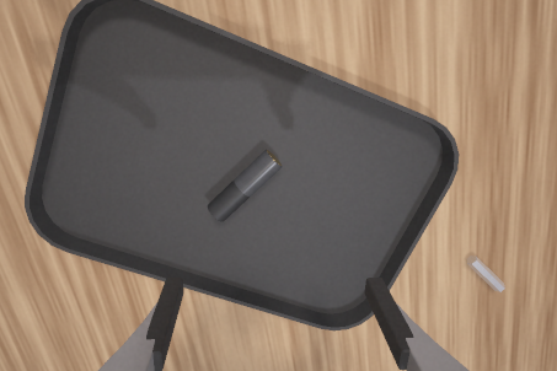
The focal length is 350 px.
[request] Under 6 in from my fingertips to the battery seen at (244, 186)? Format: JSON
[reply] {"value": true}
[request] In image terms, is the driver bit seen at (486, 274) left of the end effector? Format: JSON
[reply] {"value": false}
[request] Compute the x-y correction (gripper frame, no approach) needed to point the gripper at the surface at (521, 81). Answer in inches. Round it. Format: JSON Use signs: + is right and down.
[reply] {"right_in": 6, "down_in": -3}
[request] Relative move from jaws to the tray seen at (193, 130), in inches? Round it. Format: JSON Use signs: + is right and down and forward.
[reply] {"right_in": -2, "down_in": -1, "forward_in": 4}
